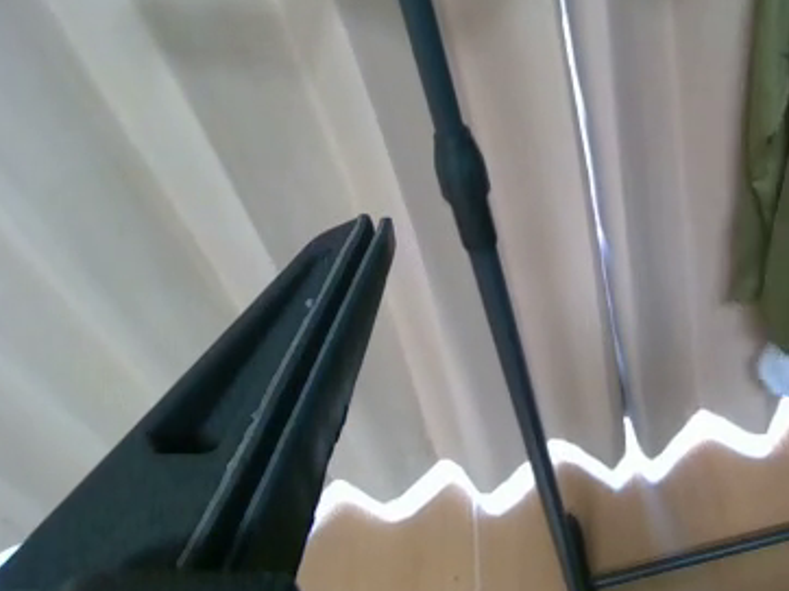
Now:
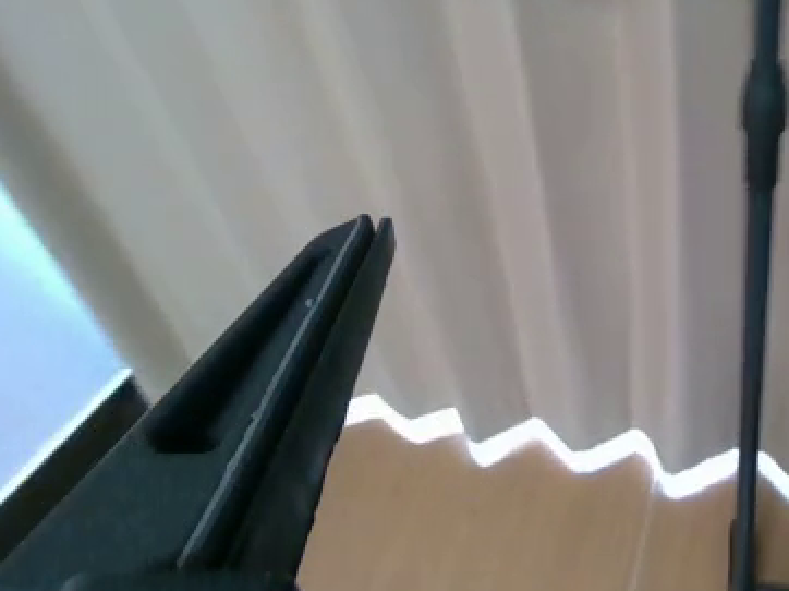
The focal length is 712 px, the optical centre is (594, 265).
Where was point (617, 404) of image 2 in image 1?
[417, 440]
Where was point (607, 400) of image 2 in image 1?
[405, 440]
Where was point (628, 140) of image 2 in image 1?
[351, 197]
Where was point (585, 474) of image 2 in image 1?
[403, 521]
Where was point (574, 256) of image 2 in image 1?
hidden
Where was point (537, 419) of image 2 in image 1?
[339, 482]
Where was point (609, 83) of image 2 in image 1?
[313, 146]
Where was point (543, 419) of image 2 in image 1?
[346, 480]
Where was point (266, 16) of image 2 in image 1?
out of view
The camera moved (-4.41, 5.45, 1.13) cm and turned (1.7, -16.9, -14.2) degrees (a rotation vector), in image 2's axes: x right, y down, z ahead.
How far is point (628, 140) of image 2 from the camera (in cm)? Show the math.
In image 1: (351, 197)
Lens distortion: small
With the camera's turn undone = (351, 197) rotated by (-1.7, 16.9, 14.2) degrees = (588, 192)
Parallax in y = 192 - 140 = 52 px
Pixels from centre = 192 - 265 = -73 px
Depth = (focal length * move down - pixels from centre * move ahead) / parallax = (712 * 5.45 - (-73) * 1.13) / 52 = (3880.4 - (-82.49)) / 52 = 3962.89 / 52 = 76.2 cm
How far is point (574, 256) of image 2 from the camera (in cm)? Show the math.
In image 1: hidden, so can't triangulate
Depth by eye ~ 89.5 cm
